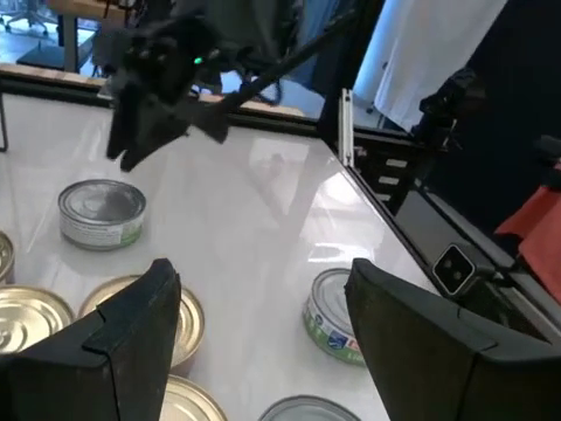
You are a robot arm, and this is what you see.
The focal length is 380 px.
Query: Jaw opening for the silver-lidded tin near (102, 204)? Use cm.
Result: 7.8 cm.
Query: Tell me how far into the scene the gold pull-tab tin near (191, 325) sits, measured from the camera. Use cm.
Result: 26.4 cm.
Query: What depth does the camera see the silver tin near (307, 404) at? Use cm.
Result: 24.0 cm.
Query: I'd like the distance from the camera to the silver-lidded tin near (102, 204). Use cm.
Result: 38.1 cm.
